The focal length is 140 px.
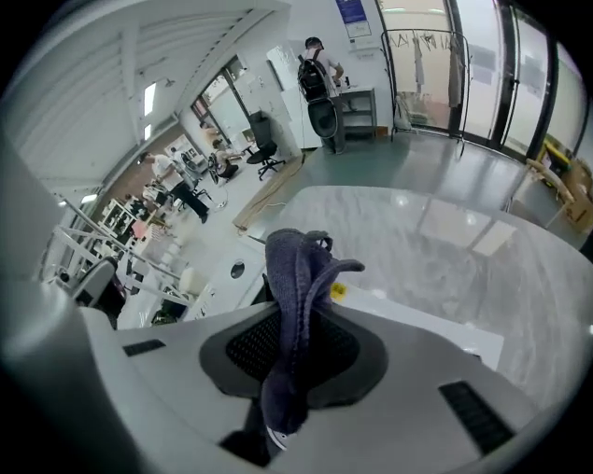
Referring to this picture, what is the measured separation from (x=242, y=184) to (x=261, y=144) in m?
0.970

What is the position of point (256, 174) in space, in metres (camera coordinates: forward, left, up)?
(2.871, 0.876, 1.351)

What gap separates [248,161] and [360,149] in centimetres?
188.8

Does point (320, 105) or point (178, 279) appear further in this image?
point (178, 279)

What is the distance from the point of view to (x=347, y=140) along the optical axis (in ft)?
6.258

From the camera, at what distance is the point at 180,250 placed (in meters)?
2.397

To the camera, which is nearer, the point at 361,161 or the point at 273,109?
the point at 361,161

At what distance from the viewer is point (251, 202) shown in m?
2.104

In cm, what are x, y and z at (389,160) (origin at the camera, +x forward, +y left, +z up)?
(134.7, -108.7, 88.2)

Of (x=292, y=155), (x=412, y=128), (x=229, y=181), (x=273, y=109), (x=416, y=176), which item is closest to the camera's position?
(x=416, y=176)

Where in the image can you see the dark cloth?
(295,280)

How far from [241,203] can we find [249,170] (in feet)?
4.288

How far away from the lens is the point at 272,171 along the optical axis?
2.649 metres

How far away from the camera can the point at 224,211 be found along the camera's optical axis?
250.5 cm

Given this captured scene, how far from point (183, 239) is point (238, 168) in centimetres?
237.0

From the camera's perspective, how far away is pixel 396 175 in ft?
3.931

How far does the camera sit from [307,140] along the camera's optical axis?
2065 mm

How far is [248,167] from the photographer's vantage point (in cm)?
332.9
